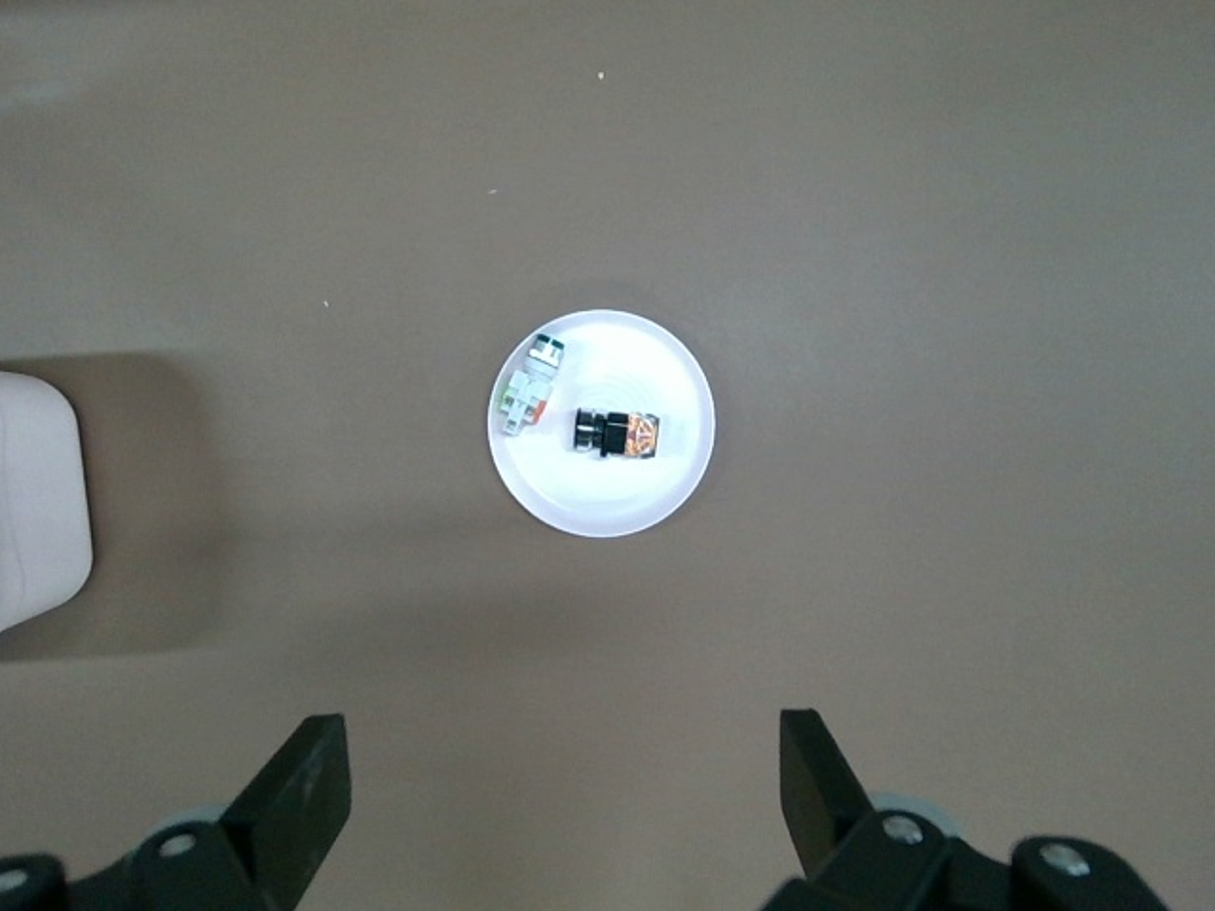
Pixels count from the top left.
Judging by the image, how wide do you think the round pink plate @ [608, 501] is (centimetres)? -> Just about 18.7 centimetres.
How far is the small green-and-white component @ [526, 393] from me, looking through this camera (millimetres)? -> Around 579 millimetres.
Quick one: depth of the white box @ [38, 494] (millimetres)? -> Depth: 555 millimetres.
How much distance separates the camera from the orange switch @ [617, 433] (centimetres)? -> The orange switch @ [617, 433] sits about 58.8 centimetres away.
